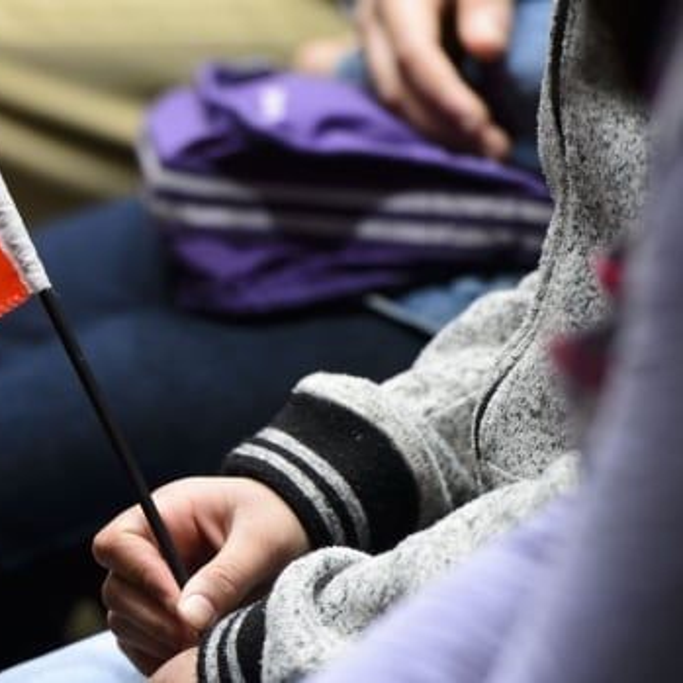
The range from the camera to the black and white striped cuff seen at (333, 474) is 42.6in.
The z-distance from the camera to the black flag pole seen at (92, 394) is 41.3in.
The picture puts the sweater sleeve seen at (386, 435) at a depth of 43.0in.
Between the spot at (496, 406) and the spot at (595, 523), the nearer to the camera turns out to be the spot at (595, 523).
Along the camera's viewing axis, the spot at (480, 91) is 54.3in out.
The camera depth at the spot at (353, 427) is 43.0in.
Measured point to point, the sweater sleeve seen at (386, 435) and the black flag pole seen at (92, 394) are 4.7in apart.
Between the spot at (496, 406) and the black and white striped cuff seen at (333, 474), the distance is 3.6in.
